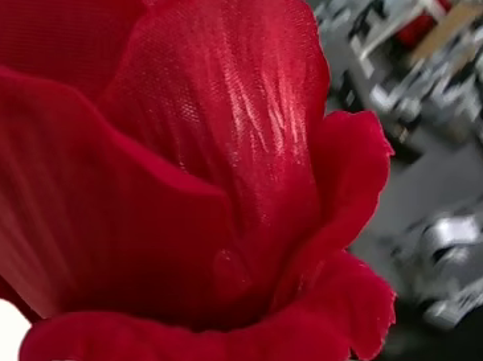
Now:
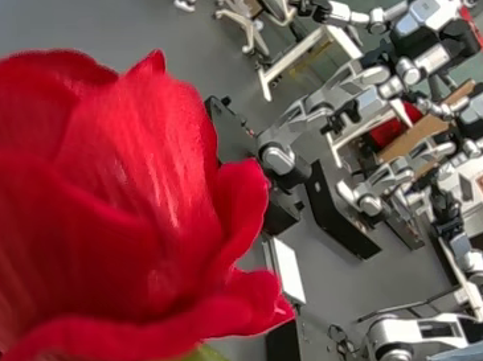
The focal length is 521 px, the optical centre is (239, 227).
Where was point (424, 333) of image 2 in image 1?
[482, 229]
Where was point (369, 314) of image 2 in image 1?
[420, 220]
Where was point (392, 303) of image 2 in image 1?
[441, 206]
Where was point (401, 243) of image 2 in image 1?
[443, 145]
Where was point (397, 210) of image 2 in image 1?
[435, 112]
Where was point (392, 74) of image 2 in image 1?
out of view
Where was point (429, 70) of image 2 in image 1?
out of view
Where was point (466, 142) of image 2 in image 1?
out of view
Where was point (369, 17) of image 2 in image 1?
out of view
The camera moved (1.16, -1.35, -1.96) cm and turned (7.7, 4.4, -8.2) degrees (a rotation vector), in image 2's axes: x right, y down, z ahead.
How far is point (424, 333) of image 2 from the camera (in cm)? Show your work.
Match in image 1: (482, 229)
Lens distortion: small
Without the rotation = (482, 229) rotated by (-7.7, -4.4, 8.2) degrees = (430, 329)
Shift in x = 430 - 424 = 6 px, too small to triangulate
Depth by eye ~ 195.8 cm
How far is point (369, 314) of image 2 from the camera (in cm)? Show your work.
Match in image 1: (420, 220)
Lens distortion: small
Without the rotation = (420, 220) rotated by (-7.7, -4.4, 8.2) degrees = (372, 312)
Shift in x = 372 - 369 = 3 px, too small to triangulate
Depth by eye ~ 355.7 cm
